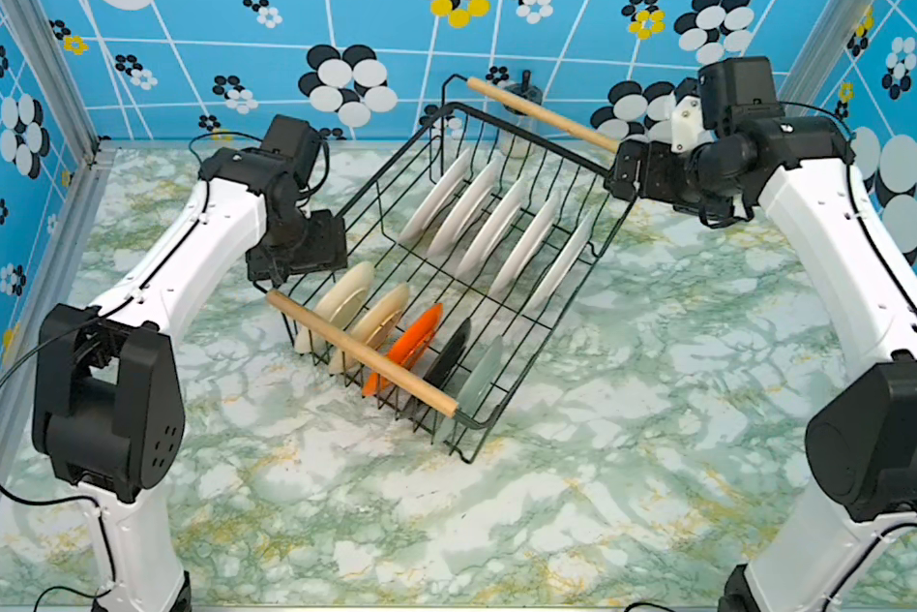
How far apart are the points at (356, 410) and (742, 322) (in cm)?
55.6
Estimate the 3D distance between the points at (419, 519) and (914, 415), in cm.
54.1
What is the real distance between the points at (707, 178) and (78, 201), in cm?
96.8
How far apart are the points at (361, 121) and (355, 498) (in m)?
0.628
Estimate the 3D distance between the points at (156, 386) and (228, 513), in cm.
42.5
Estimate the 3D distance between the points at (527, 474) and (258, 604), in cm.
34.6
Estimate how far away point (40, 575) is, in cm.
80.7
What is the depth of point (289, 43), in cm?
111.6
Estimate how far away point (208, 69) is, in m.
1.160
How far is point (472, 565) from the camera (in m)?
0.810
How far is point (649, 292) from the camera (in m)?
1.042
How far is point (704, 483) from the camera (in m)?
0.869
